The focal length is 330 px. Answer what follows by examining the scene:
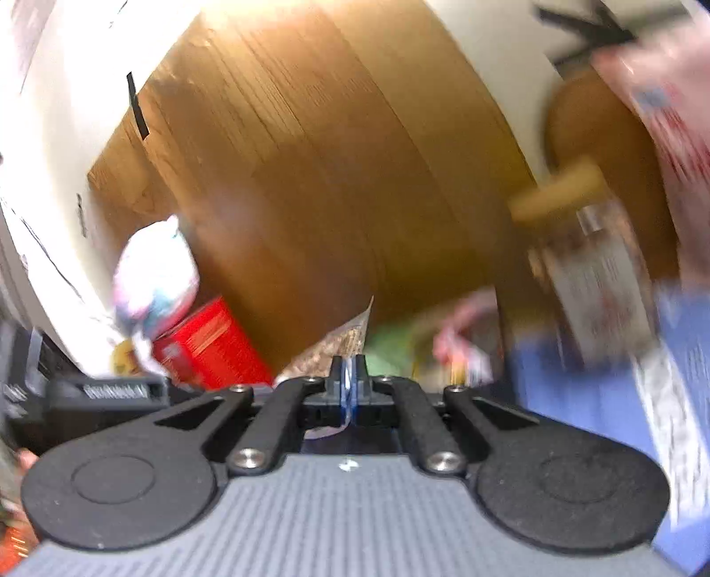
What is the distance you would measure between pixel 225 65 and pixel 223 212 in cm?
17.9

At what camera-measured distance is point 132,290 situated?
33.6cm

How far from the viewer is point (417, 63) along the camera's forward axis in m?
0.216

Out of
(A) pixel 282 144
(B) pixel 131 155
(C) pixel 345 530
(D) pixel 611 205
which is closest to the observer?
(C) pixel 345 530

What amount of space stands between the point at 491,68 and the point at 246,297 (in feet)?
1.237

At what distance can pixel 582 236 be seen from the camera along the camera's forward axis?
183 mm

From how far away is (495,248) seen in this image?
272 millimetres

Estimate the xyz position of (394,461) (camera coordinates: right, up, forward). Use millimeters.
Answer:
(10, -35, 60)

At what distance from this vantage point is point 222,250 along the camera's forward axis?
0.405 m

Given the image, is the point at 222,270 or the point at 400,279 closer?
the point at 400,279

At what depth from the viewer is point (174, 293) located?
36.6cm

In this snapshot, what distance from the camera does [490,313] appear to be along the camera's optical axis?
10.57 inches

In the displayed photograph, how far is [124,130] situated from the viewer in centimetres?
38.3

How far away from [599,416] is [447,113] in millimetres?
261

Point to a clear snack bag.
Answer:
(341, 339)

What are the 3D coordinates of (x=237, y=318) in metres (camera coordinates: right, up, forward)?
(-0.154, -0.043, 0.443)

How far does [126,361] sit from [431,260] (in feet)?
1.586

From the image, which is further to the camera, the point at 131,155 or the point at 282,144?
the point at 131,155
